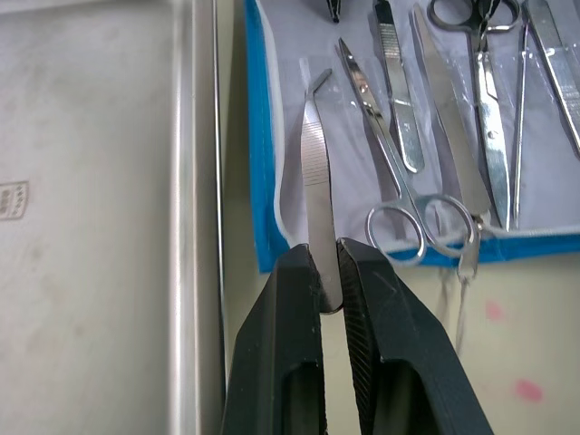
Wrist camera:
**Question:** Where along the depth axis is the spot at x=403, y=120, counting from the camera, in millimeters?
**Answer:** 167

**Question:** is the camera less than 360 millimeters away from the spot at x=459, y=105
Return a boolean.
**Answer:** true

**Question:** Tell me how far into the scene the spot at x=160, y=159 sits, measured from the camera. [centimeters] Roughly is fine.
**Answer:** 18

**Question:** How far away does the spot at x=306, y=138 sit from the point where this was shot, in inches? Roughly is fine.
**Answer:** 5

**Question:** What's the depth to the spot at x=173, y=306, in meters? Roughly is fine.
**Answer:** 0.15

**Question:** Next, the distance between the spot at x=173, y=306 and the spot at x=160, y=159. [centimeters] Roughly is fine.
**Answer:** 7

